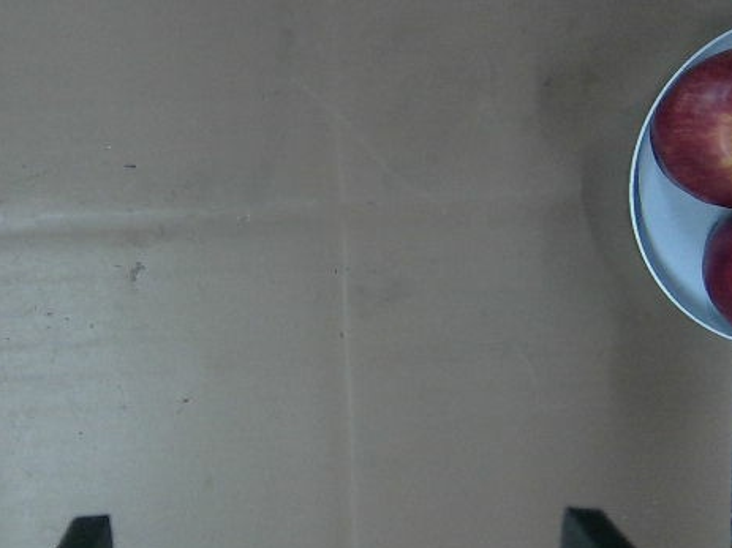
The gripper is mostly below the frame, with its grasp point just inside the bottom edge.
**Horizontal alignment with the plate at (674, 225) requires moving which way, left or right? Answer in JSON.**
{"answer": "right"}

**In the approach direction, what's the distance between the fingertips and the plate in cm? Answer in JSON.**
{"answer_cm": 25.1}

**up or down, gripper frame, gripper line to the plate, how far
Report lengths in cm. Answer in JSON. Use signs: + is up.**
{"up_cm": 5.8}

